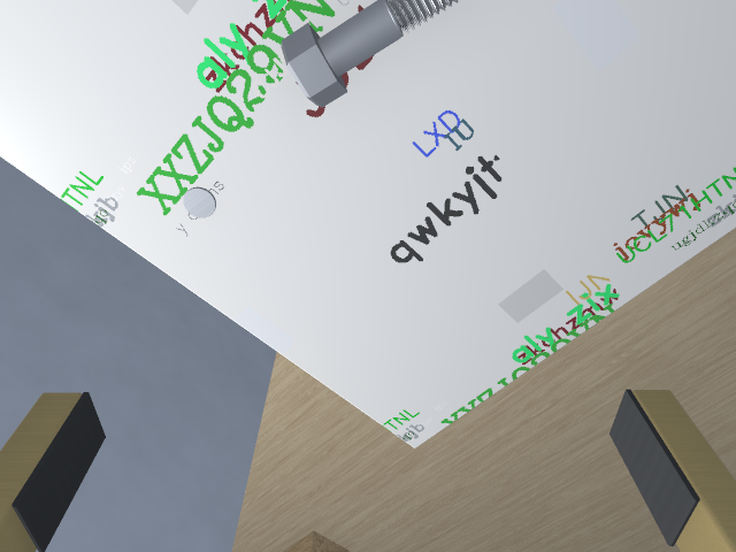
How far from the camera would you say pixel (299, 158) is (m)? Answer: Approximately 0.29 m.
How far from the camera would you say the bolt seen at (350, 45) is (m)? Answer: Approximately 0.24 m.
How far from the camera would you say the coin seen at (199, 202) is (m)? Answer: Approximately 0.30 m.
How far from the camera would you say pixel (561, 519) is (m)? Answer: Approximately 1.98 m.
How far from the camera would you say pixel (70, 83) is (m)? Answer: Approximately 0.27 m.
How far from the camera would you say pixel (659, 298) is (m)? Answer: Approximately 1.47 m.
